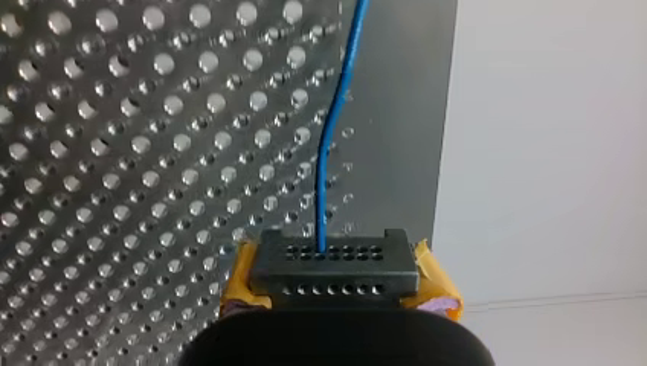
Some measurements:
How far off is the spot at (241,141) from whoever took this picture, in cm?
23.0 centimeters
Let me know the depth of the spot at (269,206). Measure in cm.
25.2 centimeters
Report the point-to-point distance between the spot at (122,96) and the spot at (341,41). Measure in cm.
10.4 centimeters
i need the depth for the spot at (341,41)
Measure in cm.
20.7 centimeters
What distance is the spot at (333,166) from the camera at, in cm?
24.0 centimeters
What is the depth value of the spot at (122,96), in cm?
21.5 centimeters
What's the depth to the spot at (389,84), in cm?
21.8 centimeters
